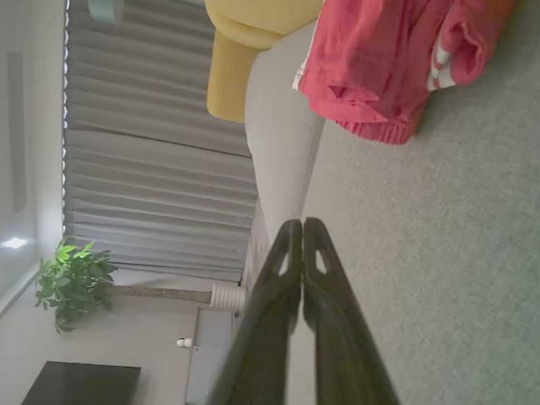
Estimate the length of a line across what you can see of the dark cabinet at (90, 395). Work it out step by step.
True size ≈ 76.1 cm
Opposite edges: (27, 395), (134, 395)
Size in the image = 134 − 27 = 107 px
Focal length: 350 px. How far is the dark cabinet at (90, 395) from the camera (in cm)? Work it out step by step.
Distance = focal length × true size / size in the image = 350 × 76.1 / 107 = 248.9 cm
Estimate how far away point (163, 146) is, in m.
3.802
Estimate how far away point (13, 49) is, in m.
2.922
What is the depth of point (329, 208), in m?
0.334
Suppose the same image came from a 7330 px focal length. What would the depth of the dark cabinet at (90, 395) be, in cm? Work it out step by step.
Distance = focal length × true size / size in the image = 7330 × 76.1 / 107 = 5213.2 cm
